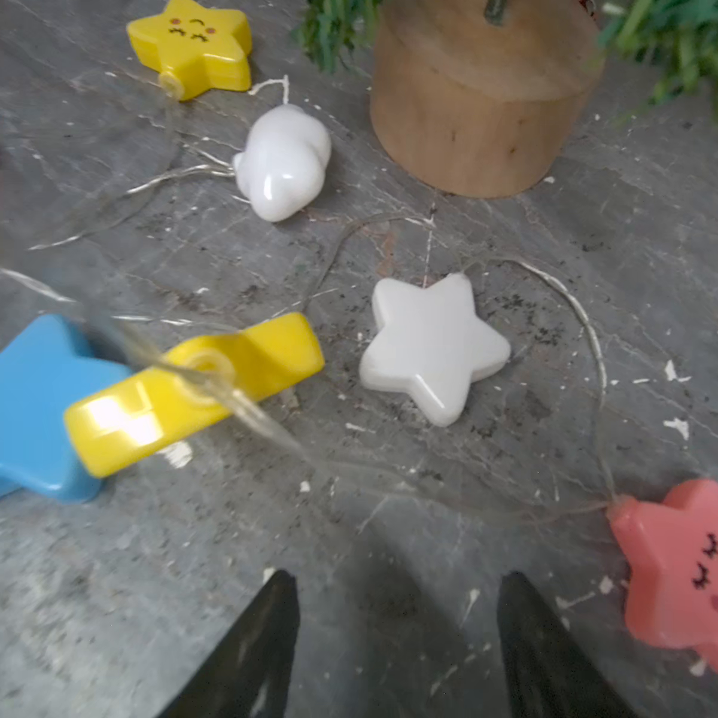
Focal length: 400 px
Horizontal side of the yellow star at (192, 43) where the fingertips appear: right
Which way the yellow star at (192, 43) moves to reach the blue star at (0, 399), left or right in the image: left.
To reach the blue star at (0, 399), the white star at (435, 347) would have to move horizontally in the image, toward the left.
toward the yellow star at (192, 43), the camera-relative depth direction for the blue star at (0, 399): farther
For the pink star at (710, 584) to line up with the gripper, a person would need to move it in this view to the left.
The answer for where the white star at (435, 347) is vertically in the image relative to the yellow star at (192, 43) is down.
The vertical direction in the picture that takes the pink star at (710, 584) to the blue star at (0, 399) is up.
